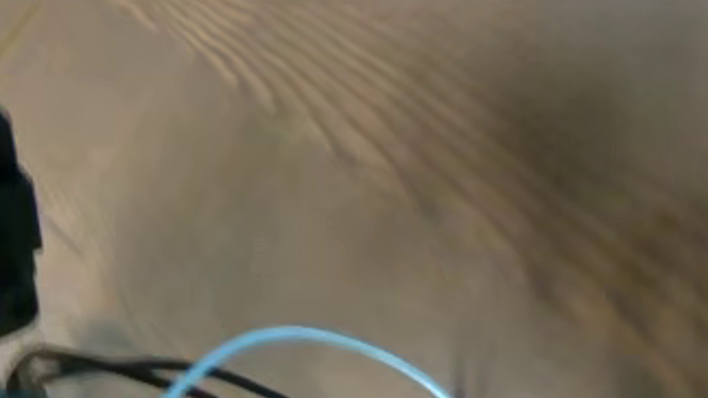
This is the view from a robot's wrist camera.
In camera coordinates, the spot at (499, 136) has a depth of 39.2 cm.
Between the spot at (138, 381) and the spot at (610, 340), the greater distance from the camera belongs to the spot at (138, 381).
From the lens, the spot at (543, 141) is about 37.4 cm away.
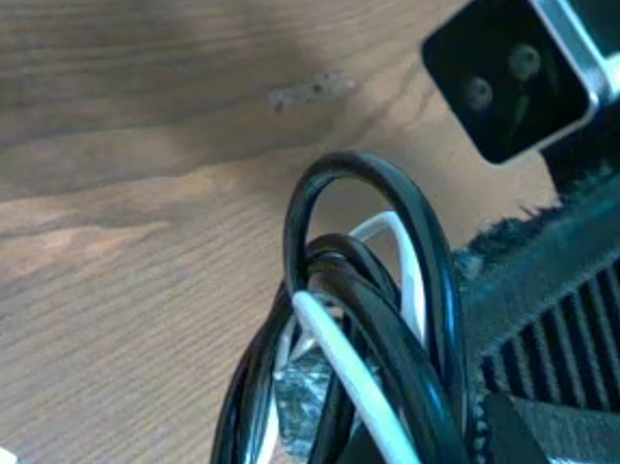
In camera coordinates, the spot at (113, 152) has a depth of 33.4 cm.
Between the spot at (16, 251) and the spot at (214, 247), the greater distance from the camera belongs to the spot at (214, 247).
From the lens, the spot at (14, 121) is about 30.6 cm away.
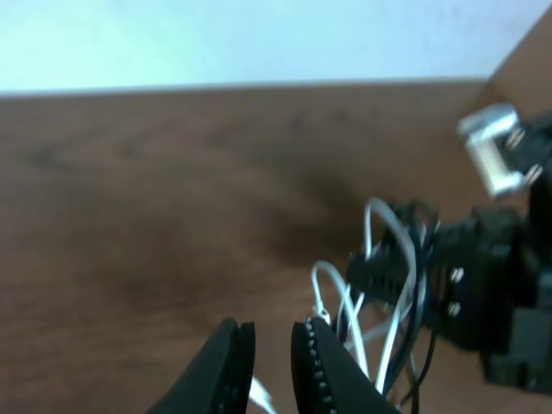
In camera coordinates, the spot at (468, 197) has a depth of 58.6 cm.
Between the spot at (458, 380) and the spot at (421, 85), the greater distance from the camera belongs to the spot at (421, 85).
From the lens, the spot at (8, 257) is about 33.5 cm away.
